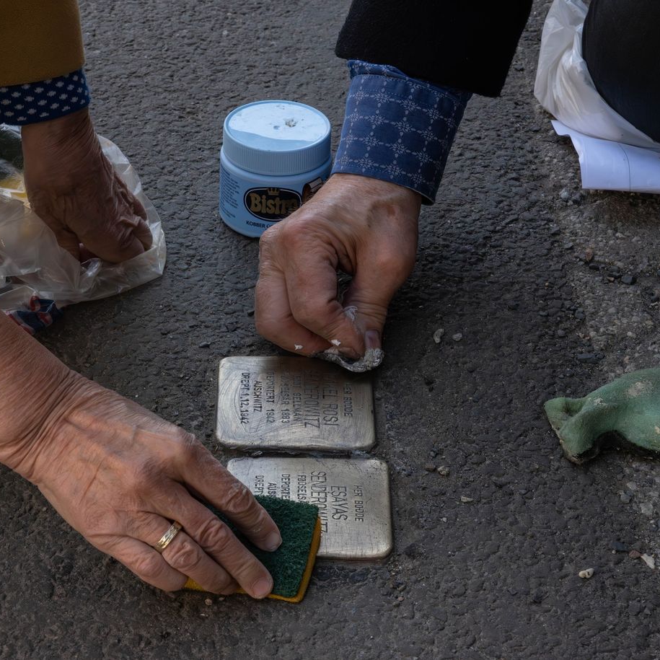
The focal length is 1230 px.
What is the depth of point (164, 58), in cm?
108.5
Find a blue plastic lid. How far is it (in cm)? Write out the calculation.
Location: (277, 138)
Opposite edges: (223, 136), (331, 139)
Apparent size = sqrt((331 - 223)^2 + (139 - 136)^2) = 108 px
Real size ≈ 7.4 cm
Depth = focal length * real size / apparent size = 1230 * 7.4 / 108 = 84.3 cm
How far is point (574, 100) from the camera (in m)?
0.960
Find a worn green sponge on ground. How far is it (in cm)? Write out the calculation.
Location: (290, 549)
Opposite edges: (275, 598), (296, 503)
Apparent size = sqrt((296 - 275)^2 + (598 - 503)^2) = 97 px
Real size ≈ 5.5 cm
Depth = focal length * real size / apparent size = 1230 * 5.5 / 97 = 69.7 cm
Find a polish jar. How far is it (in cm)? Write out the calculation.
Location: (271, 163)
Opposite edges: (236, 231), (302, 104)
Apparent size = sqrt((302 - 236)^2 + (231 - 104)^2) = 143 px
Real size ≈ 9.9 cm
Depth = focal length * real size / apparent size = 1230 * 9.9 / 143 = 85.2 cm
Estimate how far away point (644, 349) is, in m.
0.808
